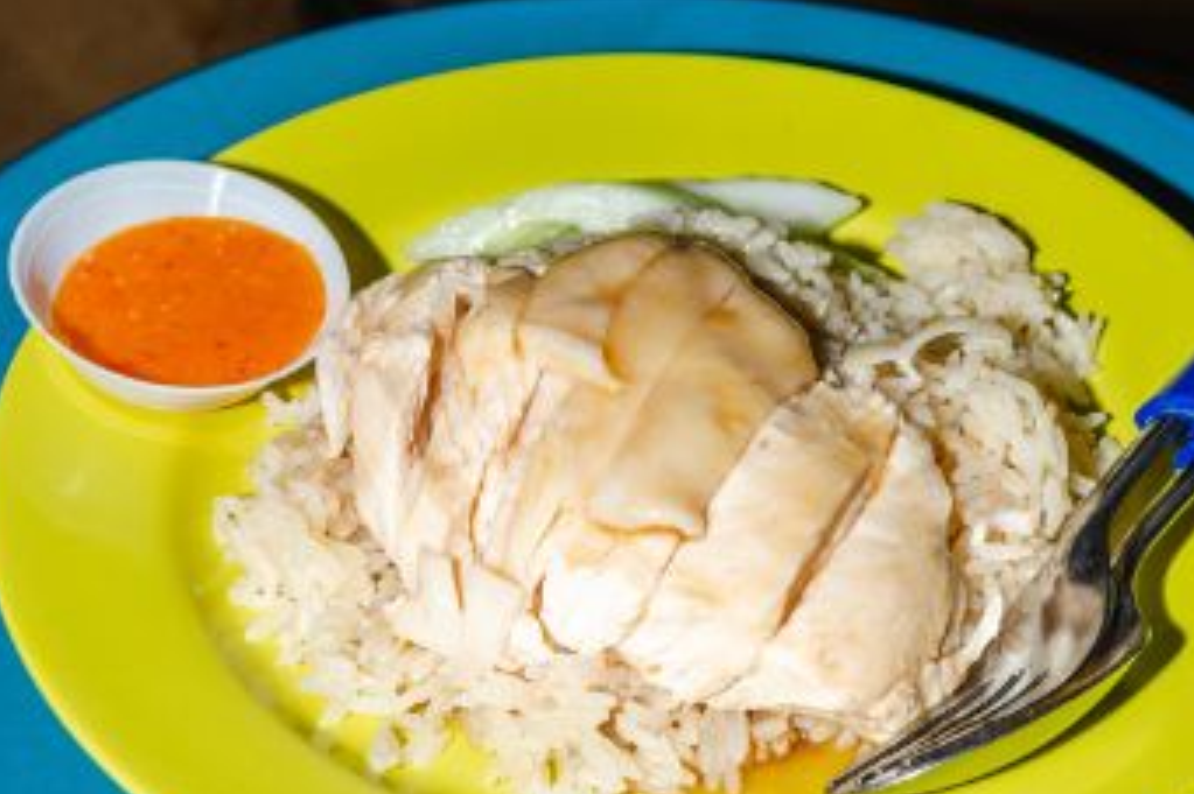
i need the depth for the cucumber slice seen at (632,211)
I need it in centimeters.

Roughly 100.0 cm.

How far away does the chicken rice dish seen at (667,494) sit from the point where this was shot in centimeters?

Roughly 88.5 cm.

How far from the camera would you say the point at (418,767) is in centimeters?

Roughly 90.1 cm.

depth check: the point at (908,781) vs the point at (747,131), which is farther

The point at (747,131).

Depth estimate for the point at (1146,480), please. I need it in centimeters.

Roughly 94.0 cm.

